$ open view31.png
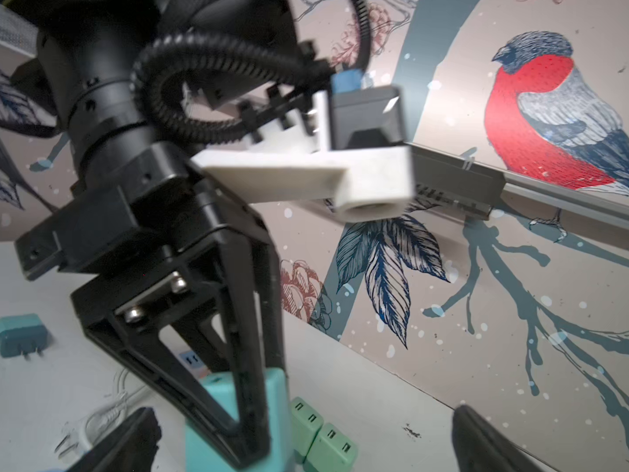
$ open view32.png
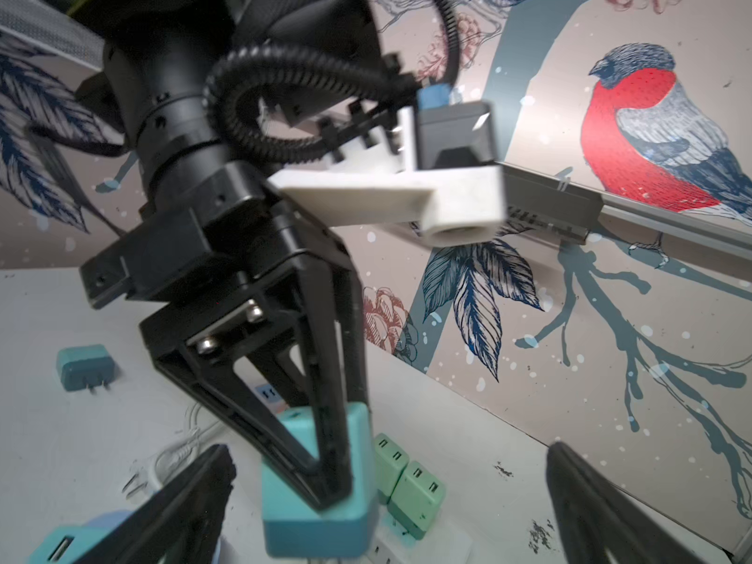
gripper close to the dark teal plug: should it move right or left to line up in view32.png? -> left
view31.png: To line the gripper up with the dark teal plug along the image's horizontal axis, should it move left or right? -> left
